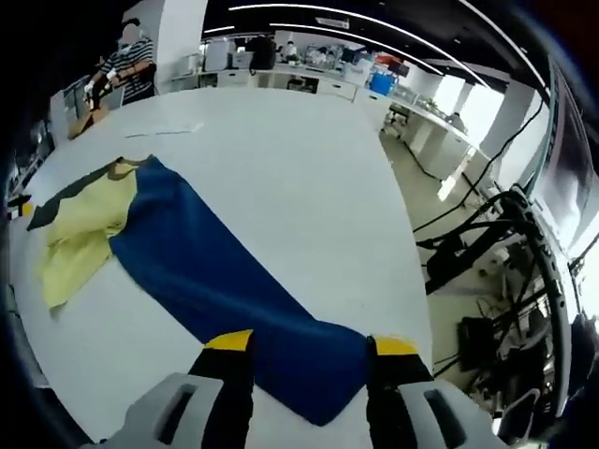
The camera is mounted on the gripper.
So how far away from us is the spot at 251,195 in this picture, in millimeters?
The depth is 245 mm.

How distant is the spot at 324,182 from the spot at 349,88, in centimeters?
About 199.8 cm, straight-line.

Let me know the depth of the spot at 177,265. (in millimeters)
Its depth is about 160 mm.

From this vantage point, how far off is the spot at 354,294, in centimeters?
The spot at 354,294 sits about 18.0 cm away.

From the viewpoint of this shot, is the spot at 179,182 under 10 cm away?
No

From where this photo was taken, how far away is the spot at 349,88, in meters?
Somewhere near 1.549 m.

